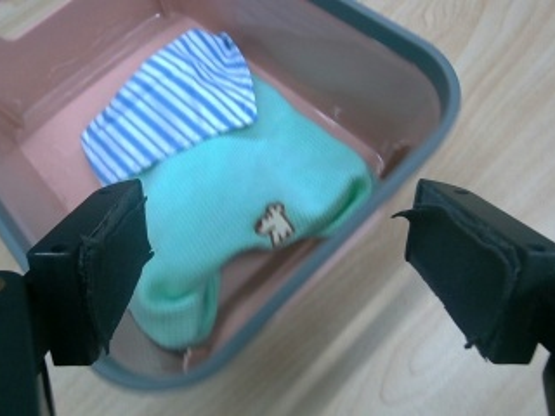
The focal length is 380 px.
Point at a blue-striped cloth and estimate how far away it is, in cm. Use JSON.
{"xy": [182, 101], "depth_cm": 23.4}
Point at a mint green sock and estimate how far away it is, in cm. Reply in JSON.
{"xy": [266, 186], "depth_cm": 21.3}
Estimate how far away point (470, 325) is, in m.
0.079
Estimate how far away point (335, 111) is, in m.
0.256
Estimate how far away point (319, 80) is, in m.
0.247
